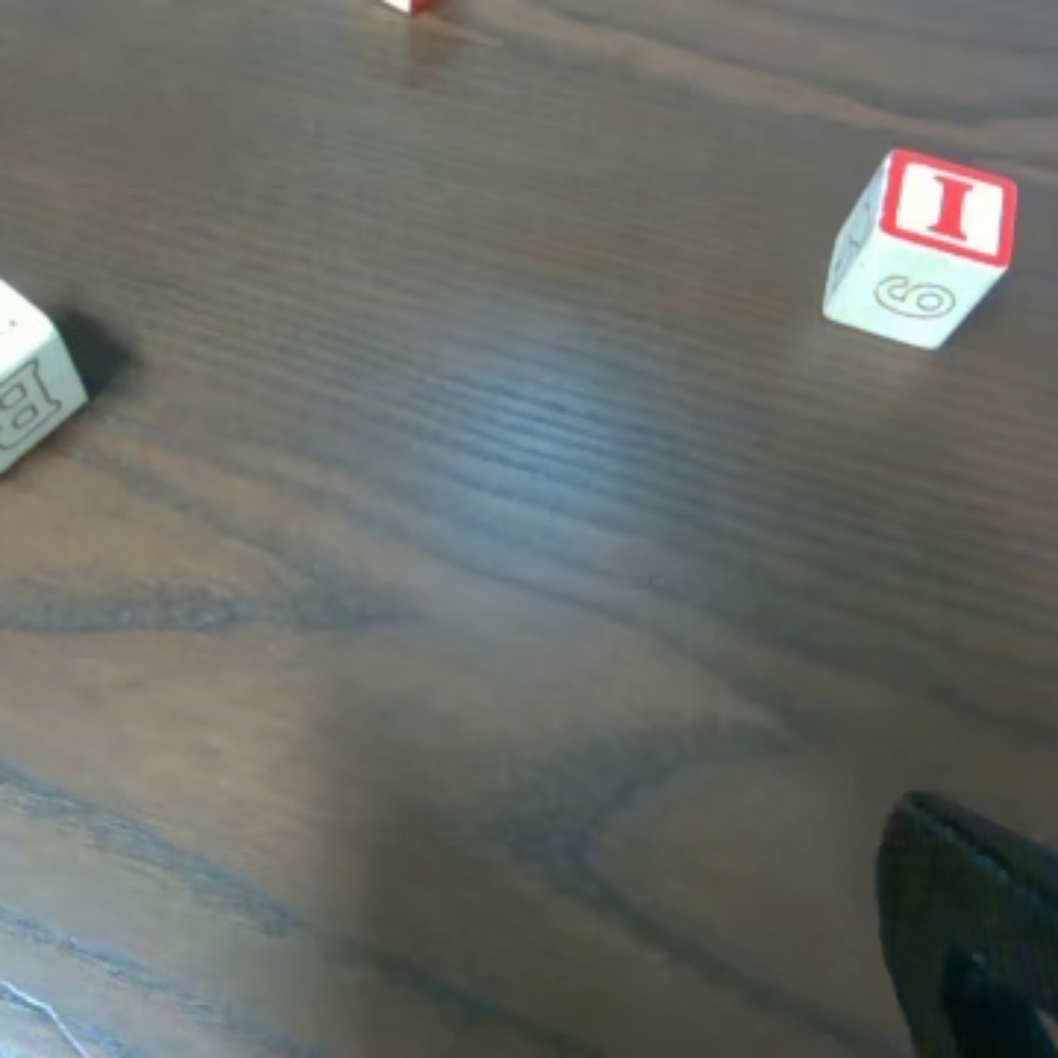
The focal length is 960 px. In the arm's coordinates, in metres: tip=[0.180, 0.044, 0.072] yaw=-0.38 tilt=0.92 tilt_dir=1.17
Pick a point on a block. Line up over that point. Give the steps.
Block: pixel (927, 233)
Spot straight below the gripper: (388, 947)
Error right in the picture ≈ 0.118 m
Error up in the picture ≈ 0.144 m
Picture right, in the arm's axes = (cos(yaw), sin(yaw)) = (cos(-0.38), sin(-0.38)) = (0.929, -0.371)
Picture up, in the arm's axes = (-sin(yaw), cos(yaw)) = (0.371, 0.929)
Move = error right × picture right + error up × picture up = 0.118 × (0.929, -0.371) + 0.144 × (0.371, 0.929) = (0.163, 0.090) m
Target = tip + move = (0.180, 0.044) + (0.163, 0.090) = (0.343, 0.134) m
Length of the move = √(0.163² + 0.090²) = 0.186 m
Lined up already (within 0.02 m)? 0.186 ≥ 0.02, so no
